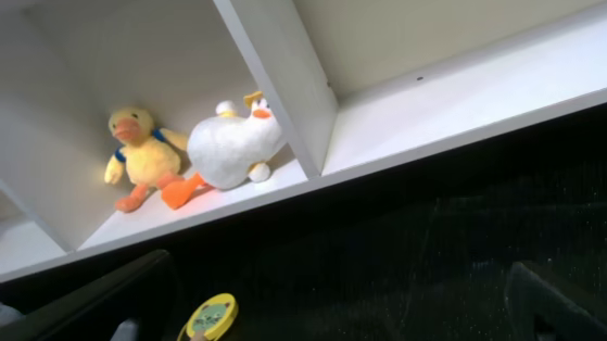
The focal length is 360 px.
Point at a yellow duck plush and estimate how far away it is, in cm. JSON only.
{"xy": [146, 154], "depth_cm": 45.6}
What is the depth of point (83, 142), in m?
0.45
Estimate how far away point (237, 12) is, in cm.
27.4
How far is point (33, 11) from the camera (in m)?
0.43
